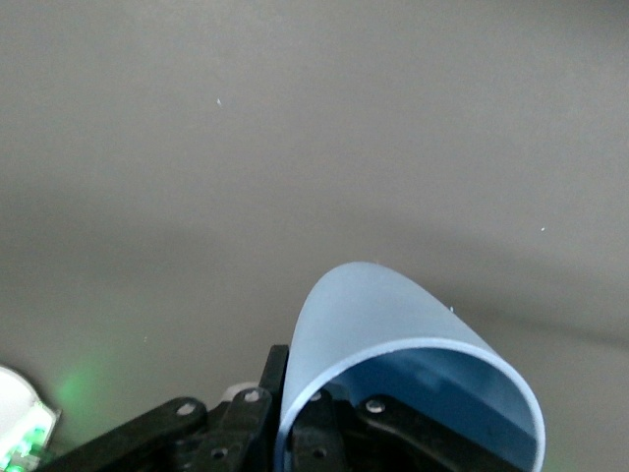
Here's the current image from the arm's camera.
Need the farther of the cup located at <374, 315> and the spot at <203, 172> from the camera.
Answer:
the spot at <203, 172>
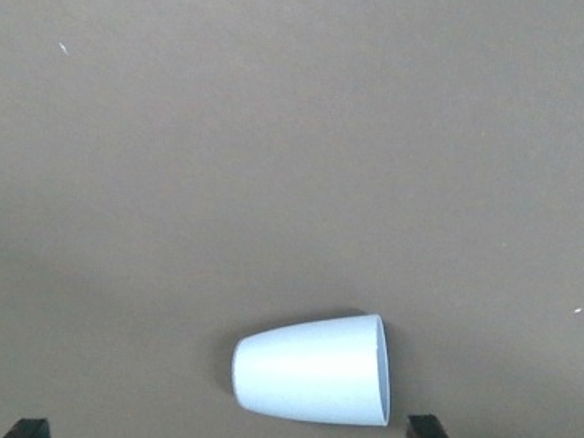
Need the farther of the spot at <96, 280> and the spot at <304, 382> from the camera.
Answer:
the spot at <96, 280>
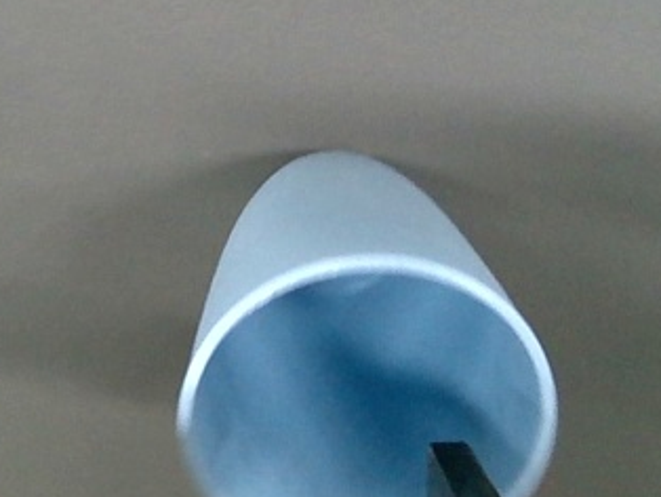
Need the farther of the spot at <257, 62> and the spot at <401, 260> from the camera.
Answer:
the spot at <257, 62>
